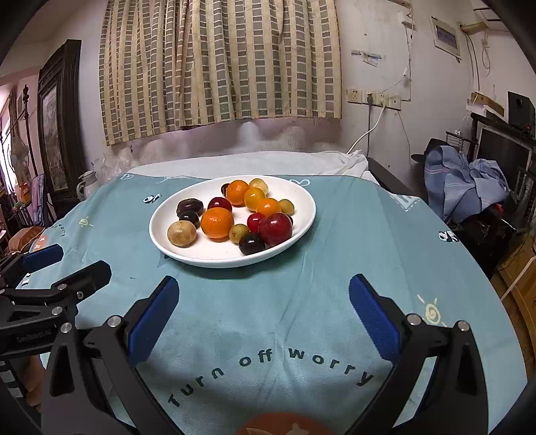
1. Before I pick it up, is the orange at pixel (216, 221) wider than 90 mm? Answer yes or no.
no
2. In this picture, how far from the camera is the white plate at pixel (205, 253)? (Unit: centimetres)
approximately 26.3 cm
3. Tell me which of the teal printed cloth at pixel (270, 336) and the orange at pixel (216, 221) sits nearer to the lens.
the teal printed cloth
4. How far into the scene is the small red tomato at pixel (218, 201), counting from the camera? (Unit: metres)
approximately 0.311 m
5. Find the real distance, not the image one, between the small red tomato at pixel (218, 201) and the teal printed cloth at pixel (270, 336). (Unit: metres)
approximately 0.212 m
